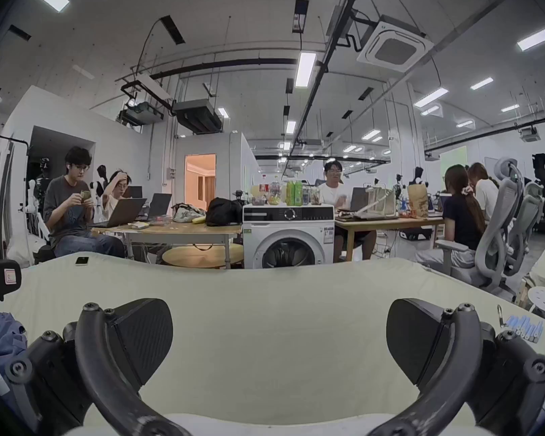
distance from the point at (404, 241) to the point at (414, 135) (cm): 410
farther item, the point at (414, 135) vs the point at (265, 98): point at (265, 98)
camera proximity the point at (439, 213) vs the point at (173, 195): point at (439, 213)
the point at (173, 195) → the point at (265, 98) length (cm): 502
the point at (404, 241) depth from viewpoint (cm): 349
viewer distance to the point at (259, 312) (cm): 51
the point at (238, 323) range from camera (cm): 45
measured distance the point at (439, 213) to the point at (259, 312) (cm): 180
